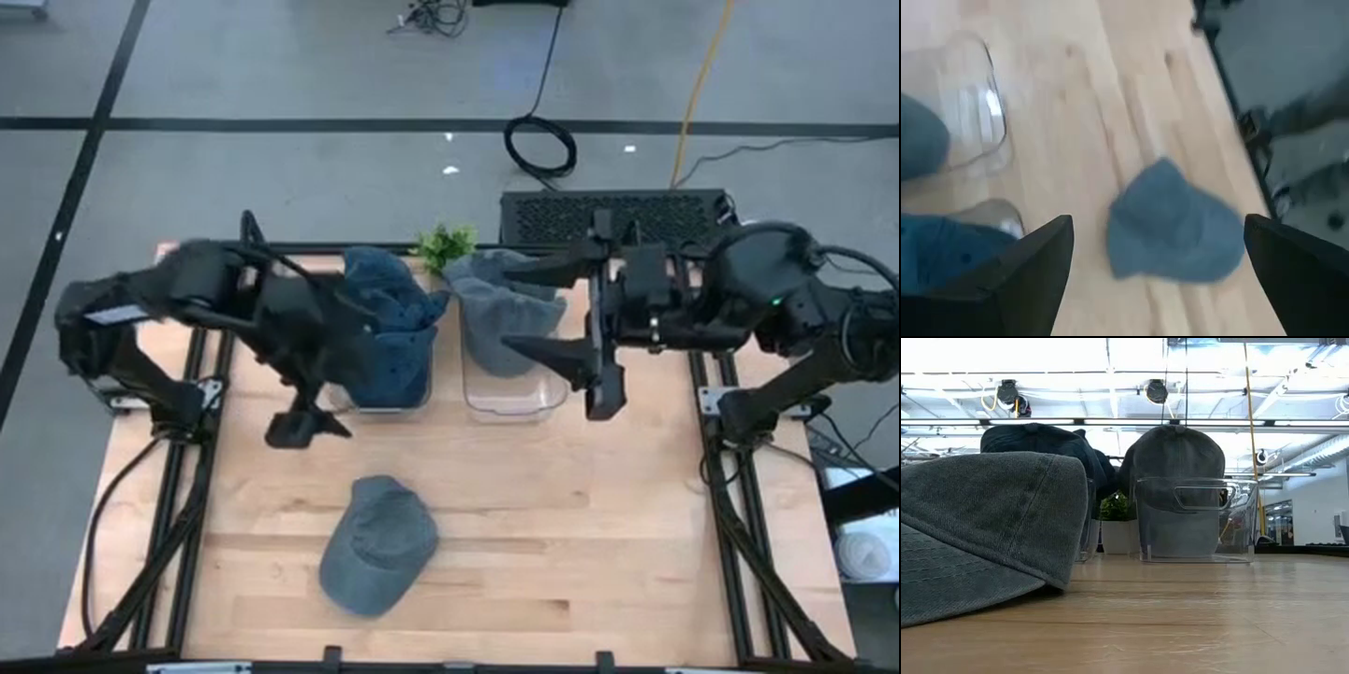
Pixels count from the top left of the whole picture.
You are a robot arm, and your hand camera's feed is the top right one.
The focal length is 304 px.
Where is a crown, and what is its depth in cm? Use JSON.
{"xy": [1173, 231], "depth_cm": 42.2}
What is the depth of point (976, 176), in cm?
44.0
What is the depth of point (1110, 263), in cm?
43.8
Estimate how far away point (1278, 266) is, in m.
0.084
